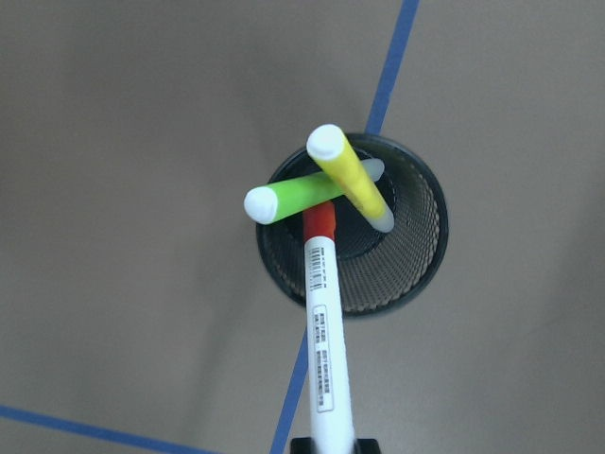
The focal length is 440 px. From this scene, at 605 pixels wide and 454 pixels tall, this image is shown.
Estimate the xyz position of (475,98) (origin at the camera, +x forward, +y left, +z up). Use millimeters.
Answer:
(284, -111, 84)

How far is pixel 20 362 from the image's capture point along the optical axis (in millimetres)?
321

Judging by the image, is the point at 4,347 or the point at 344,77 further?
the point at 4,347

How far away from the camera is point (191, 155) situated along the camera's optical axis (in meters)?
0.29

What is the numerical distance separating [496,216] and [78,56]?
0.29 m

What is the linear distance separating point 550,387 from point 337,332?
24.5 cm

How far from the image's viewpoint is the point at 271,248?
0.22 meters

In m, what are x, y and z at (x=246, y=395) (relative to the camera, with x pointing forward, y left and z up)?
(0.328, 0.042, -0.125)

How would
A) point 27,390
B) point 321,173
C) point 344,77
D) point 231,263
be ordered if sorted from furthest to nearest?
point 27,390 → point 231,263 → point 344,77 → point 321,173

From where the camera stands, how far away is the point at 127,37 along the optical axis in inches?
10.80

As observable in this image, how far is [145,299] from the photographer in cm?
31.1

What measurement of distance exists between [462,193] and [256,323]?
0.17 metres

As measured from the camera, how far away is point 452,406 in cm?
33.1

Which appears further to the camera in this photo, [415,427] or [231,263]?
[415,427]

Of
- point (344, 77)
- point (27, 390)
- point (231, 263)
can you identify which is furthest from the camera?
point (27, 390)

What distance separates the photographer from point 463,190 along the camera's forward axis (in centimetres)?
29.6

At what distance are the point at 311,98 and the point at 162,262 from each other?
15.1cm

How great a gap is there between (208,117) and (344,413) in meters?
0.20

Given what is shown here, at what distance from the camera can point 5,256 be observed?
304 mm

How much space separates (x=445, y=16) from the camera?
0.895ft

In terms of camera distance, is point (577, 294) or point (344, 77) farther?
point (577, 294)

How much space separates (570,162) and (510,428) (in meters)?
0.20

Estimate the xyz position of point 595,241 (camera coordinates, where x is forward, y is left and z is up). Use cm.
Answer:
(30.4, -20.3, -0.9)
